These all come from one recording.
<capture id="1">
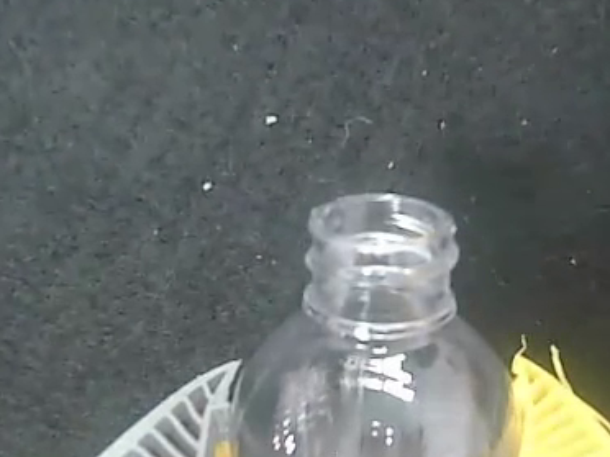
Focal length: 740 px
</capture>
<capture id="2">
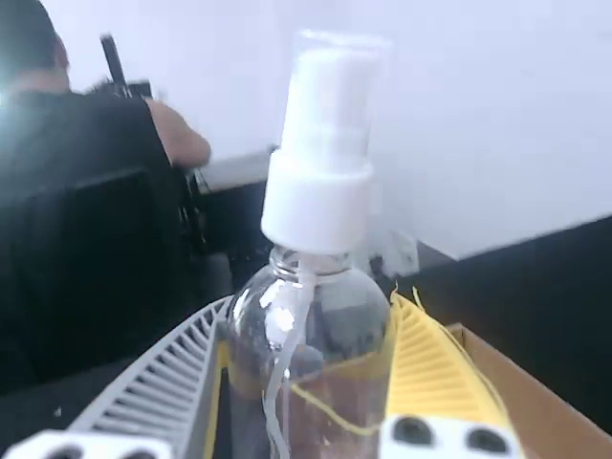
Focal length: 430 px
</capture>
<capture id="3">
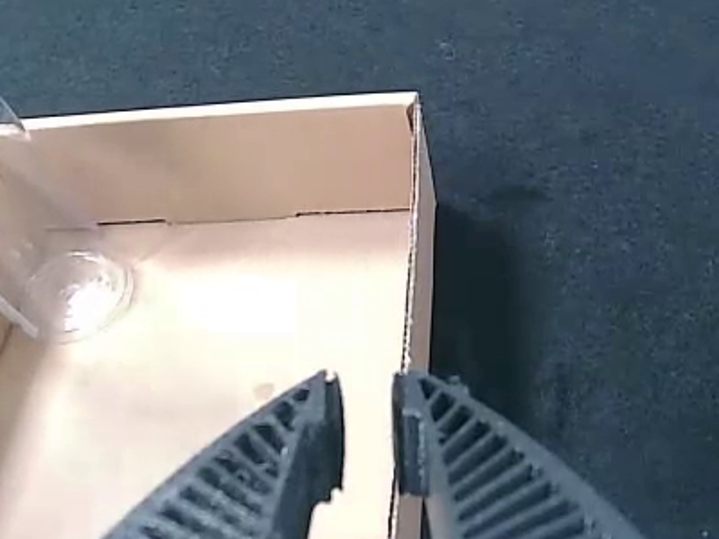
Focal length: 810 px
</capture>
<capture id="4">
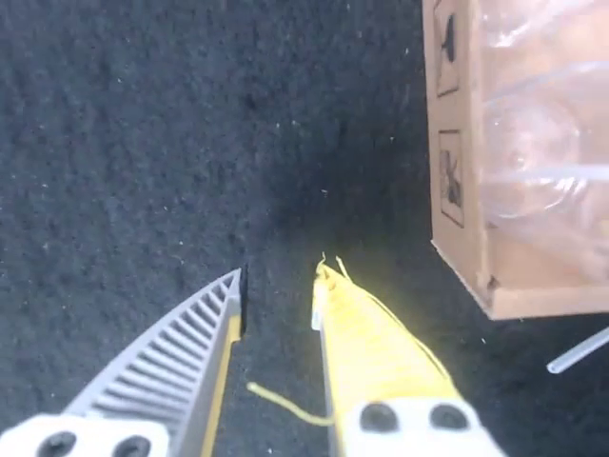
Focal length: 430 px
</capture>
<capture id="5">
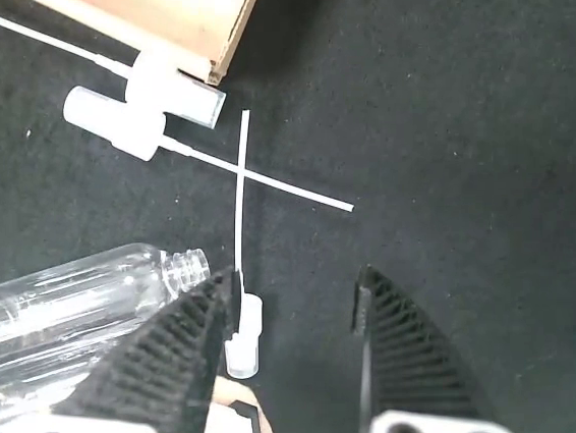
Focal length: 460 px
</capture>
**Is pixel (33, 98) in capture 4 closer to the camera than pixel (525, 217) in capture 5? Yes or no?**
Yes.

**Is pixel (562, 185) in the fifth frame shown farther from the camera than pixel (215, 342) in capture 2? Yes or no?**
Yes.

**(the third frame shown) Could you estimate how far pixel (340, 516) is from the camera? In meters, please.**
0.238 m.

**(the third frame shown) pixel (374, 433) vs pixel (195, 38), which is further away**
Pixel (195, 38).

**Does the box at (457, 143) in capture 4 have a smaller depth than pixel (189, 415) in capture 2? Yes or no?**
No.

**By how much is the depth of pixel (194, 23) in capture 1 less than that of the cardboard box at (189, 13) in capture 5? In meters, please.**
0.082 m.

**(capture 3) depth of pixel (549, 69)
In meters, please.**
0.304 m.

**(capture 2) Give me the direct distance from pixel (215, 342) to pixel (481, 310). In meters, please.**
0.392 m.

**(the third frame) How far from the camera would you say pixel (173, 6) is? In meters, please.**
0.377 m.

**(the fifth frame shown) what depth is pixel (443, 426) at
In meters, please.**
0.078 m.

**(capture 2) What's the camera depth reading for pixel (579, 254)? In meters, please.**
0.502 m.

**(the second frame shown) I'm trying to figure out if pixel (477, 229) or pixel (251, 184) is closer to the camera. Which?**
Pixel (477, 229).

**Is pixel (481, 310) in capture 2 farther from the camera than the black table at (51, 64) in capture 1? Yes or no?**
Yes.

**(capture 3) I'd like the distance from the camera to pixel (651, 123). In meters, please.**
0.279 m.

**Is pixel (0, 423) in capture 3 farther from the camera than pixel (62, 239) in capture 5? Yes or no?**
Yes.

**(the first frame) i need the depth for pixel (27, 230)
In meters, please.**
0.143 m.

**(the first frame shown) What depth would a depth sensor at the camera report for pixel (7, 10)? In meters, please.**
0.133 m.

